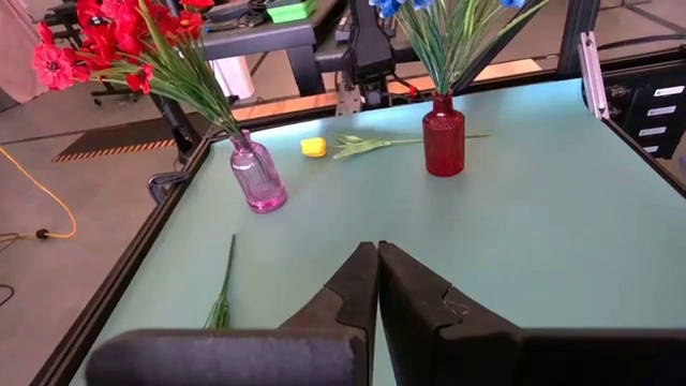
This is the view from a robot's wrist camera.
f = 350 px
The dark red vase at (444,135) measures 0.057 metres across.
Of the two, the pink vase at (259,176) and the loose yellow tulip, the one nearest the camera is the pink vase.
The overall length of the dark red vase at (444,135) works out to 0.121 metres.
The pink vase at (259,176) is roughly 0.058 metres across.
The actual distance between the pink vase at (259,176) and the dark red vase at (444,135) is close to 0.271 metres.
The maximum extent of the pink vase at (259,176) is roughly 0.124 metres.
